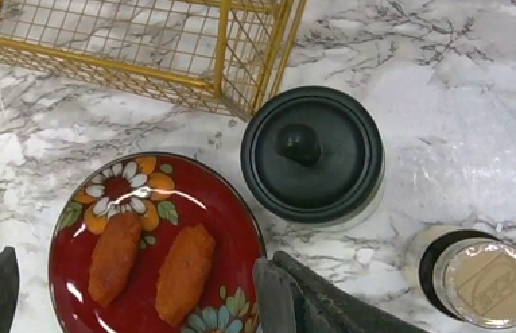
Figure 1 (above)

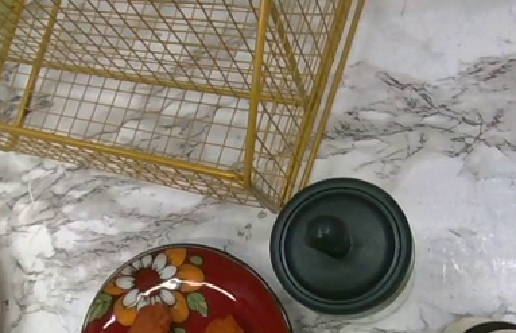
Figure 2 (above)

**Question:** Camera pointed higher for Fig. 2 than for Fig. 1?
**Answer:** Yes.

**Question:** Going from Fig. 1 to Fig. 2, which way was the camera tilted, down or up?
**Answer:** Up.

